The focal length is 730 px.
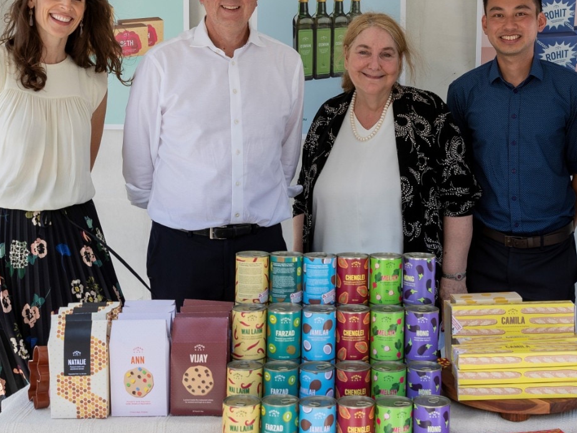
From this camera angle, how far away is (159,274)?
2.73 metres

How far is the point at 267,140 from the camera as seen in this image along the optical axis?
2707mm

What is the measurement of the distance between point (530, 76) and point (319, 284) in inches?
61.9

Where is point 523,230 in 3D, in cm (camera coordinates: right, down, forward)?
(92, 6, 282)

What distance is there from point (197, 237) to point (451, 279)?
96 centimetres

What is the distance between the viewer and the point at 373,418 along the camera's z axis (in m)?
1.45

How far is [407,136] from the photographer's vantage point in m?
2.66

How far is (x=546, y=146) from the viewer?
279 centimetres

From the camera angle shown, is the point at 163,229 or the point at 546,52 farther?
the point at 546,52

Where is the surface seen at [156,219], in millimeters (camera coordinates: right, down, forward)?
(-479, 10, 2687)

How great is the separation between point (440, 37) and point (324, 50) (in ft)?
1.80

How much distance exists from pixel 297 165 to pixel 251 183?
453mm

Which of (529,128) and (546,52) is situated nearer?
(529,128)

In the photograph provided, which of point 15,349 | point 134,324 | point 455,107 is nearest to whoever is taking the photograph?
point 134,324

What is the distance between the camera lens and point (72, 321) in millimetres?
1616

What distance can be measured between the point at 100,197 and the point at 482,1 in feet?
6.46

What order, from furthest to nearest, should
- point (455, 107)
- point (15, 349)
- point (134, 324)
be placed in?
point (455, 107) > point (15, 349) > point (134, 324)

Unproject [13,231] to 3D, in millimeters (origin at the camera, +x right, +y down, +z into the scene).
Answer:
(-897, 49, 2429)

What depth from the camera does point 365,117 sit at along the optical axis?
109 inches

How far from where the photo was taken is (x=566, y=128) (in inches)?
112

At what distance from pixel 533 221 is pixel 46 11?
1.95m

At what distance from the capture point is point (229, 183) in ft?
8.67
